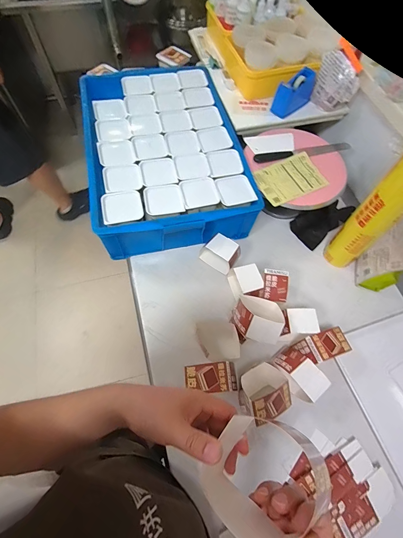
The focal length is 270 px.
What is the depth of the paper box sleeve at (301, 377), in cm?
63.1
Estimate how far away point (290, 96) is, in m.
0.805
